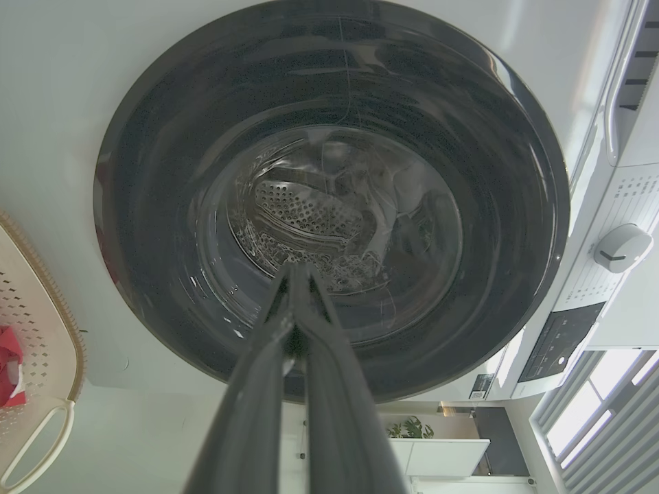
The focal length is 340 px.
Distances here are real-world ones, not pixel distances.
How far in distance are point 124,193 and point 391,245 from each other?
0.296m

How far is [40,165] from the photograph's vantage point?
0.326m

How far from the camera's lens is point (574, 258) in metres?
0.425

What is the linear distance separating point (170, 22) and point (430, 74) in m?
0.220

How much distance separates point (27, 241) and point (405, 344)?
0.501m

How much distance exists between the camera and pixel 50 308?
1.194 ft

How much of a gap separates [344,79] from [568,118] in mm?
215

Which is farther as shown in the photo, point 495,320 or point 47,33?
point 495,320

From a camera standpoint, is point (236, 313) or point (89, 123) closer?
point (89, 123)

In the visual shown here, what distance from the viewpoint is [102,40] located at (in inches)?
10.88

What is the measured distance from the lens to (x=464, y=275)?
1.255 ft

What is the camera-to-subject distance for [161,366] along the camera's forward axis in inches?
19.29

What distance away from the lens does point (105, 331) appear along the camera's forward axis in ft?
1.488

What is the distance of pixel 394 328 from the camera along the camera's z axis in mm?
452

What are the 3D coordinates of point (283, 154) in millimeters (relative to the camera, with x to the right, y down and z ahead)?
(-47, -95, 347)

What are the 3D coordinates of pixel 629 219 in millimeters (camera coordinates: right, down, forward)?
(338, -31, 404)

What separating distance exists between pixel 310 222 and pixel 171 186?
0.162 m

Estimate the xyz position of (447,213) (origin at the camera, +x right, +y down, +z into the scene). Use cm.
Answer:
(11.9, -3.4, 35.5)

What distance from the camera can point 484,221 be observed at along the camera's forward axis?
34.7 centimetres

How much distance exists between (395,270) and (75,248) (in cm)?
39.3

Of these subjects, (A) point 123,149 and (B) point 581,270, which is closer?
(A) point 123,149
